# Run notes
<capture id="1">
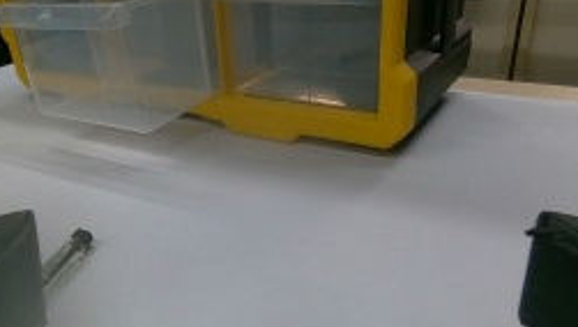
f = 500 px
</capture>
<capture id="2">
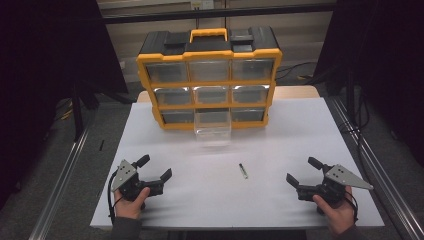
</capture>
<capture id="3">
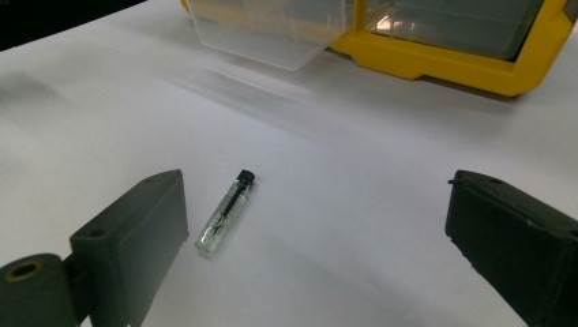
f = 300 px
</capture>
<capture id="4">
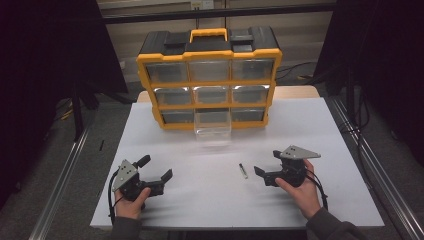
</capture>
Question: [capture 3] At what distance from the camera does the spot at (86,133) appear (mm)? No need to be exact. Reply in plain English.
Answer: Seen from the camera, the spot at (86,133) lies at a depth of 237 millimetres.

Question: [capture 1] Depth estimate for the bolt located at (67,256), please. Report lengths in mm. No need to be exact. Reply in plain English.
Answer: The bolt located at (67,256) has a depth from the camera of 227 millimetres.

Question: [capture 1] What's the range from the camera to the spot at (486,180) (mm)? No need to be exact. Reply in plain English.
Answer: The camera is separated from the spot at (486,180) by 288 millimetres.

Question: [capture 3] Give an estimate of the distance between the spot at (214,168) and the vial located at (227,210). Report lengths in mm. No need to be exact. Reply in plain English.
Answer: The straight-line distance between the spot at (214,168) and the vial located at (227,210) is 41 millimetres.

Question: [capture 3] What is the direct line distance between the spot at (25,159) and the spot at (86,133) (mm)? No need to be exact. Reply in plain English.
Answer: distance from the spot at (25,159) to the spot at (86,133) is roughly 44 millimetres

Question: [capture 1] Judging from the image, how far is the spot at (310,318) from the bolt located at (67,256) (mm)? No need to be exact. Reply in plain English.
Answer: As the crow flies, the spot at (310,318) to the bolt located at (67,256) is 119 millimetres.

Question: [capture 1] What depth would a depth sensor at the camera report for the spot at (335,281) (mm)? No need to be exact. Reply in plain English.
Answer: In camera coordinates, the spot at (335,281) has a depth of 214 millimetres.

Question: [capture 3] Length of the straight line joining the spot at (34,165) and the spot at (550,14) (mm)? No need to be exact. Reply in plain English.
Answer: Measured point to point, the spot at (34,165) and the spot at (550,14) are 344 millimetres apart.

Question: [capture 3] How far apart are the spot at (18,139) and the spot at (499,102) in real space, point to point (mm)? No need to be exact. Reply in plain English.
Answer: Measured point to point, the spot at (18,139) and the spot at (499,102) are 370 millimetres apart.

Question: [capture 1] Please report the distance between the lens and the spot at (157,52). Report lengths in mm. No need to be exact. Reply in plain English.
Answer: From the lens, the spot at (157,52) is about 305 millimetres away.

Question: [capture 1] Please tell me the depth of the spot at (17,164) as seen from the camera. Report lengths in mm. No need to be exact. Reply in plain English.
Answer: The spot at (17,164) lies at roughly 337 millimetres from the camera.

